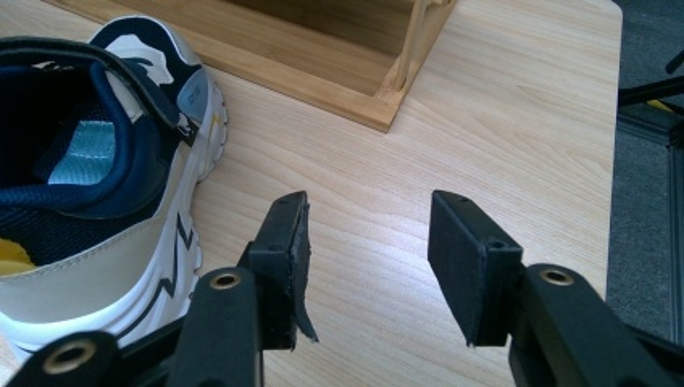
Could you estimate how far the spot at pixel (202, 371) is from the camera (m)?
0.049 m.
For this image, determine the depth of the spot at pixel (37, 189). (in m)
0.107 m.
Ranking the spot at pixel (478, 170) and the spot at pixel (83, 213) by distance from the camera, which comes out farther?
The spot at pixel (478, 170).
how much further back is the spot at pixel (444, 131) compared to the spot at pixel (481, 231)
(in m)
0.185 m.
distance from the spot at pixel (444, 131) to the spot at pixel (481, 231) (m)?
0.198 m.
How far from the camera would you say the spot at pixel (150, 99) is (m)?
0.156 m.
